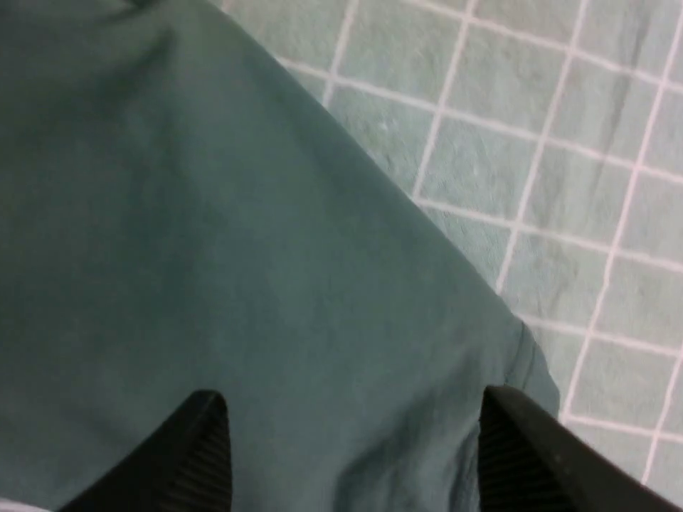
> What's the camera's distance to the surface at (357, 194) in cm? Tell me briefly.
About 26.2 cm.
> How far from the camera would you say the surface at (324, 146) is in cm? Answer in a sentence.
I'd estimate 25.7 cm.
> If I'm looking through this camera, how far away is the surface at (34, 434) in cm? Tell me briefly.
Estimated at 24.4 cm.
